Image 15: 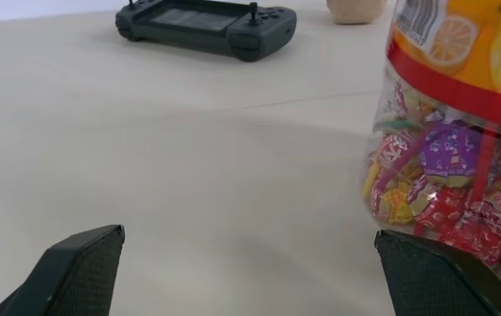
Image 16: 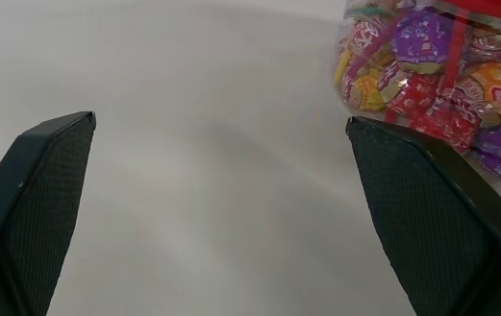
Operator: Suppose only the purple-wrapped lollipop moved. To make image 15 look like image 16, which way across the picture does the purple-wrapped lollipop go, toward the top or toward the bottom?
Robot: Toward the top
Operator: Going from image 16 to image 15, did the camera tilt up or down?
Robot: Up
